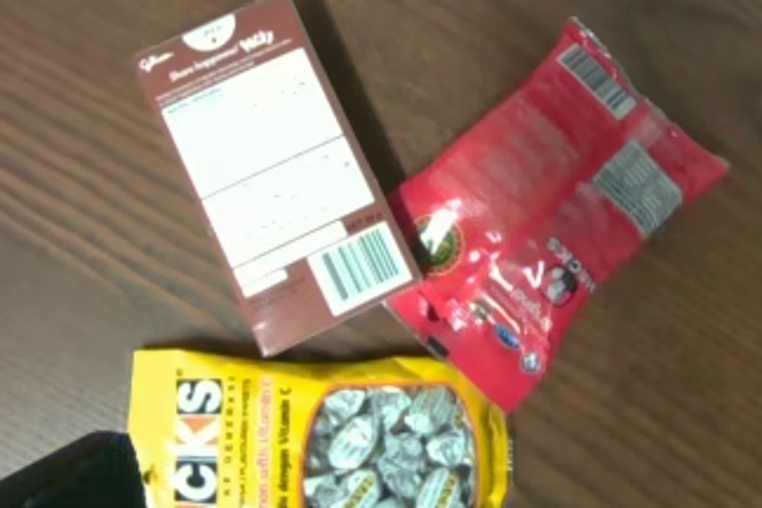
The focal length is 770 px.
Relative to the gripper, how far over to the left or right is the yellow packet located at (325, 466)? Something like 2.7 in to the left.
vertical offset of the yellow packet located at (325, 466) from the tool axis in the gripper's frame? Shift 6.9 in down.
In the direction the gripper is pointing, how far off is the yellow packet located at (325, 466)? It's 7.0 in.
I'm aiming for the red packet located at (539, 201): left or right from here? Pretty sure it's right.
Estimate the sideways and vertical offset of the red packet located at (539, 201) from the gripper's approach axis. It's 1.0 in to the right and 3.3 in down in the gripper's frame.
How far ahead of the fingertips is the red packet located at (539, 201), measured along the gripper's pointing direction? 9.9 in ahead.
